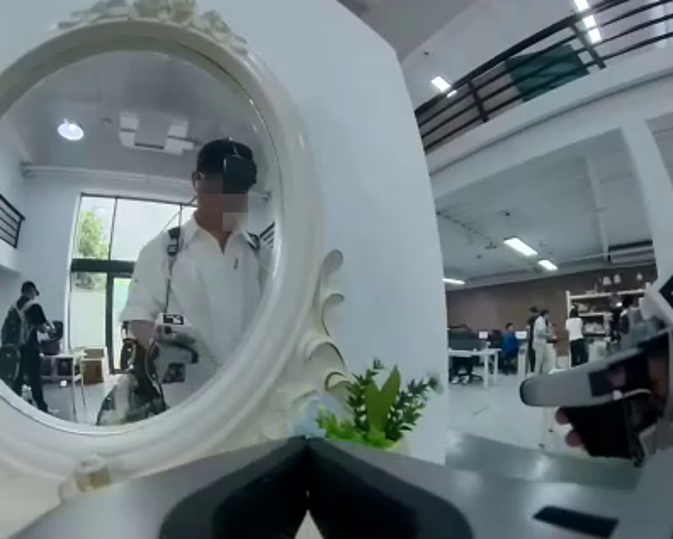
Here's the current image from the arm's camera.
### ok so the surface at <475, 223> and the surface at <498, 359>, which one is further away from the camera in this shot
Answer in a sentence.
In this photo, of the surface at <475, 223> and the surface at <498, 359>, the more distant one is the surface at <498, 359>.

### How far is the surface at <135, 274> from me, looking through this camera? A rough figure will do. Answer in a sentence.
Relative to the camera, the surface at <135, 274> sits at a depth of 10 in.

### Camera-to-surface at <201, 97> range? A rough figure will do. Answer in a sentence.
From the viewpoint of this photo, the surface at <201, 97> is 14 in away.

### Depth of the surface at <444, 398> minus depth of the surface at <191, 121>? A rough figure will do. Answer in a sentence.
The distance from the camera to the surface at <444, 398> exceeds that to the surface at <191, 121> by 9 in.

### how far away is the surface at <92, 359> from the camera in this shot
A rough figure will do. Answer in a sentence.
The surface at <92, 359> lies at roughly 8 in from the camera.

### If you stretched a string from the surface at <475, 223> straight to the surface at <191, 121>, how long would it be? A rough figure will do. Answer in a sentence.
The segment joining the surface at <475, 223> and the surface at <191, 121> has a length of 168 in.

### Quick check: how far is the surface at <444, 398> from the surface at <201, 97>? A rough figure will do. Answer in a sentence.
Measured point to point, the surface at <444, 398> and the surface at <201, 97> are 31 in apart.

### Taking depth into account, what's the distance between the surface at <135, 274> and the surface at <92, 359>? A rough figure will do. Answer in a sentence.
The distance separating the surface at <135, 274> and the surface at <92, 359> is roughly 4 in.

